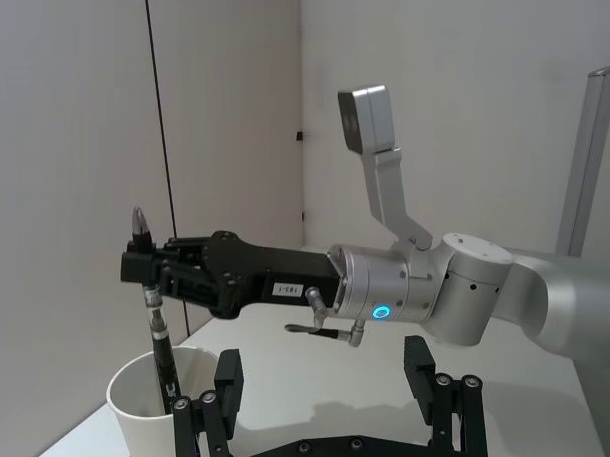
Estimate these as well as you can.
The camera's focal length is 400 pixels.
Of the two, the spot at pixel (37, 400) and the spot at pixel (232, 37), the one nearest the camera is the spot at pixel (37, 400).
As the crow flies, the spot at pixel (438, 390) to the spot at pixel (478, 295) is 0.160 metres.
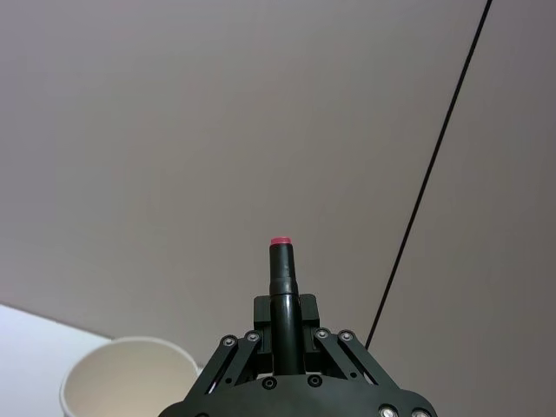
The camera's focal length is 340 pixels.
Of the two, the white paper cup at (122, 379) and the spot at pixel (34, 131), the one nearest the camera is the white paper cup at (122, 379).
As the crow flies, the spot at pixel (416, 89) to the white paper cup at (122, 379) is 0.350 metres.
